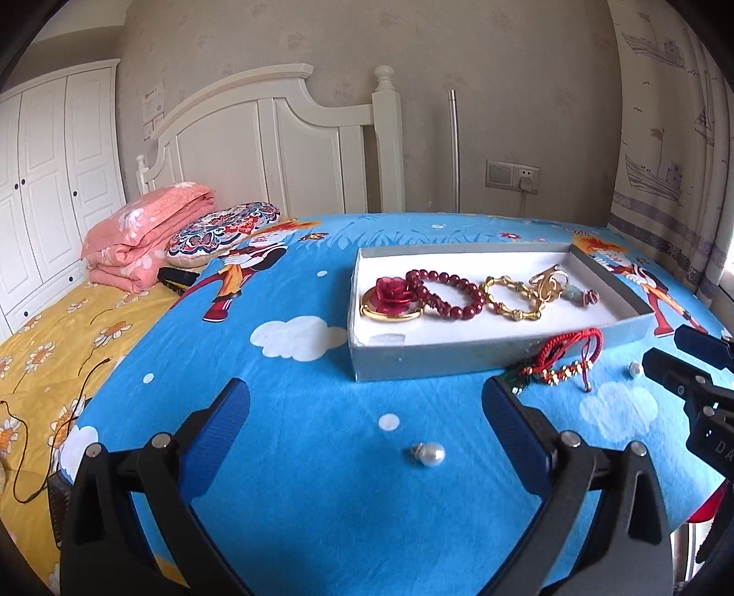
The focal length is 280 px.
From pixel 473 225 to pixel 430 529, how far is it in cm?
47.6

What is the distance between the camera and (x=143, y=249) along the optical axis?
768 millimetres

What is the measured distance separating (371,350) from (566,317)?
0.20 m

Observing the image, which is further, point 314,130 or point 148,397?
point 314,130

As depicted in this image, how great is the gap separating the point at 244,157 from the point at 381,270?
3.181ft

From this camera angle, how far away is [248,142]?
907 millimetres

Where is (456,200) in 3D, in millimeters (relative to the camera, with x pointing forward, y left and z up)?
(767, -265, 298)

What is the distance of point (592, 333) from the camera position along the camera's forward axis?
16.1 centimetres

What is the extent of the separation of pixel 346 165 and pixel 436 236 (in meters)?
0.57

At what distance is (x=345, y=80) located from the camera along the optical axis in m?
0.74

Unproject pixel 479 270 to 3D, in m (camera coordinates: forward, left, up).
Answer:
(0.306, -0.130, 0.036)

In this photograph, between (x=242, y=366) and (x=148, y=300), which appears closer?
(x=242, y=366)

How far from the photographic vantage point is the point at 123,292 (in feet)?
2.58

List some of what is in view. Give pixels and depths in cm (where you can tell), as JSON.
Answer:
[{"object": "red braided cord bracelet", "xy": [567, 355]}, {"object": "grey box lid tray", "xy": [459, 355], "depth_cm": 17.7}, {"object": "patterned pillow", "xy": [225, 232], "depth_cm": 64.9}, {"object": "red rose brooch", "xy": [395, 294], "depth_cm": 24.8}, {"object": "white headboard", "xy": [275, 138], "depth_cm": 87.0}, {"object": "yellow sheet", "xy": [55, 330]}]

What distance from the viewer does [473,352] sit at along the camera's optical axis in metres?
0.17

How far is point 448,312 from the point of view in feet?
0.77

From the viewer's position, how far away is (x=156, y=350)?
0.23 metres

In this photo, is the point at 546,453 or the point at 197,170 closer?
the point at 546,453
